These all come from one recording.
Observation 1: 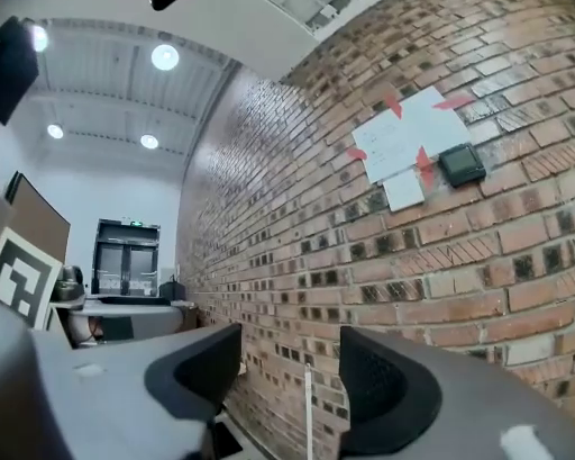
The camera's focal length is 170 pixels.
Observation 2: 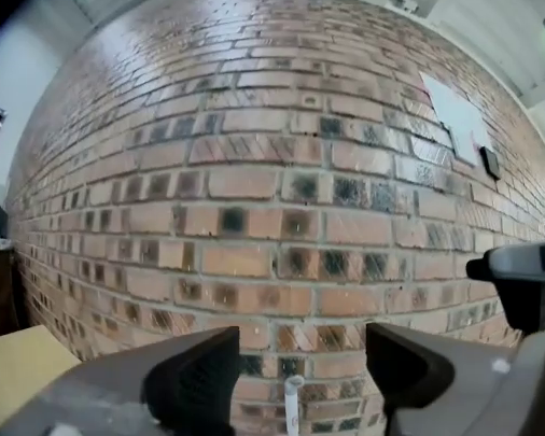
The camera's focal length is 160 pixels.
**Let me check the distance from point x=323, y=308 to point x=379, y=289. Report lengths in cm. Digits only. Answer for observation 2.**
9.9

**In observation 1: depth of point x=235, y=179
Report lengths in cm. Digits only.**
123.9

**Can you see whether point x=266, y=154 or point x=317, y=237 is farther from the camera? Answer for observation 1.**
point x=266, y=154

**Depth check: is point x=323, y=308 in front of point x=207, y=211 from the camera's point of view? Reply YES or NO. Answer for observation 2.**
YES

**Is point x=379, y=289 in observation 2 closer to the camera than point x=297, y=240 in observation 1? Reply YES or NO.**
YES

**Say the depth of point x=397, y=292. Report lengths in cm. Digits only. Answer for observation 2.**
20.5

